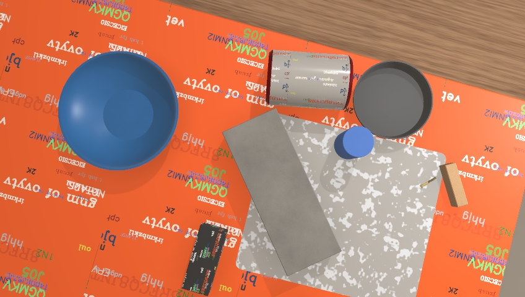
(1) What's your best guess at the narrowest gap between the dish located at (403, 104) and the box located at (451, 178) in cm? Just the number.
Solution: 6.0
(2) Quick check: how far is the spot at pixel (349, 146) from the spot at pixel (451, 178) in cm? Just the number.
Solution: 16.1
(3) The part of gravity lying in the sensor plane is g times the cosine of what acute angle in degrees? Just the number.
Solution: 86
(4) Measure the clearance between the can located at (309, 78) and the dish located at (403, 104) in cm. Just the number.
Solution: 1.0
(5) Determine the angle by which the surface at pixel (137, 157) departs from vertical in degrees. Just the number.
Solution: 44
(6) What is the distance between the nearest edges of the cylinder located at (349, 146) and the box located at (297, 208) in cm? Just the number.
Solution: 5.6
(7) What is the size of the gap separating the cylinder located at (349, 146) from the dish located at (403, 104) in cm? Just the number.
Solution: 0.9
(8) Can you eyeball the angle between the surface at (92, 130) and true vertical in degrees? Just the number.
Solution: 55
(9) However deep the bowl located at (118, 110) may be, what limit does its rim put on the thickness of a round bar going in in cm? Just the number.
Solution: 15.4
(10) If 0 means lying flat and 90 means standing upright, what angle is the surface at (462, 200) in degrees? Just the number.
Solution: 0
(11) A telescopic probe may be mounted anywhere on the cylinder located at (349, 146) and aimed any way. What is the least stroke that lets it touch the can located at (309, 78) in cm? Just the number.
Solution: 2.7
